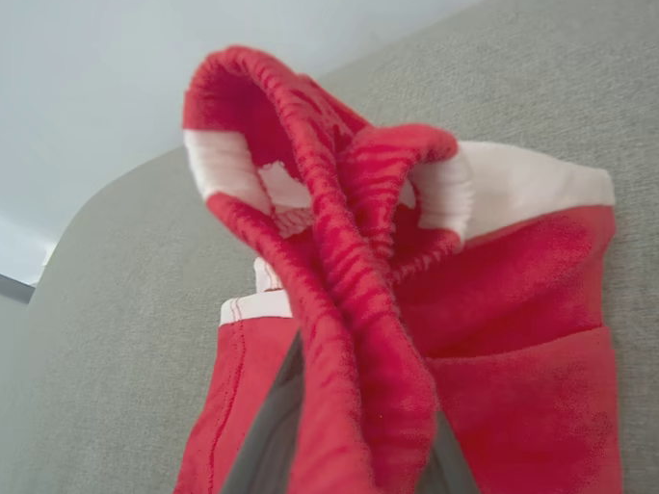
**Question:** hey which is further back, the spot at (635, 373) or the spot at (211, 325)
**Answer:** the spot at (211, 325)

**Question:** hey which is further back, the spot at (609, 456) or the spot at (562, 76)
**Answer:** the spot at (562, 76)

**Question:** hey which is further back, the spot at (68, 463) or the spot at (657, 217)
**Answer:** the spot at (68, 463)

